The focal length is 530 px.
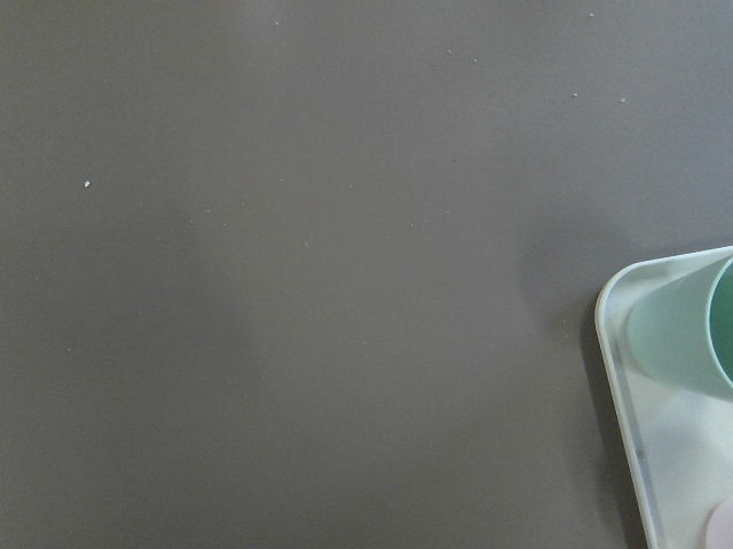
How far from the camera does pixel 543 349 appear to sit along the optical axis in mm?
311

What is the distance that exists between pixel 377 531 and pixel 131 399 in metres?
0.151

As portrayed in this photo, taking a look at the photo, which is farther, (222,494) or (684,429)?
(684,429)

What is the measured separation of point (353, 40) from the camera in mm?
332

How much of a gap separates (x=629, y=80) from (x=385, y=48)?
15.9 centimetres

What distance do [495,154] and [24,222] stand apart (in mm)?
277

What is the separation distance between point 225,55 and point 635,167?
10.34 inches

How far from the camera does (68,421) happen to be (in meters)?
0.285

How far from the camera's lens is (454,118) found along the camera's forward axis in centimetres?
32.9

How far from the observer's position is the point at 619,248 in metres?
0.324

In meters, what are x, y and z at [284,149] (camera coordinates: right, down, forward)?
(-0.049, -0.077, 0.317)

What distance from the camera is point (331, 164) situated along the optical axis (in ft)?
1.044

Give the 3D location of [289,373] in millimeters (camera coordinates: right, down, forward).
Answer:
(-43, 54, 298)

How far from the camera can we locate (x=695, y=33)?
352 millimetres

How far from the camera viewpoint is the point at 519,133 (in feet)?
1.085

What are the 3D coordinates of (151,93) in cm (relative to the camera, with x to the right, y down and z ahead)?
(-12.8, -11.0, 31.7)

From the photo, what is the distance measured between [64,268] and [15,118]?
95 mm

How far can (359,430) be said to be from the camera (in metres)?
0.296

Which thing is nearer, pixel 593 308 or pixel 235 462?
pixel 235 462

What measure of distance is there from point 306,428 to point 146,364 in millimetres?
95

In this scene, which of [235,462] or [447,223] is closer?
[235,462]
